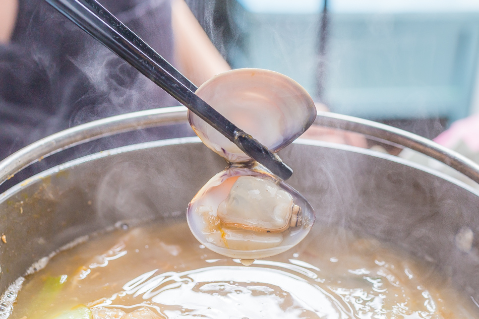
the upper clam shell at pixel (254, 110) range from camera = 23 cm.
approx. length of the clam = 7 cm.
the upper clam shell at pixel (254, 110) breadth = 5 cm.
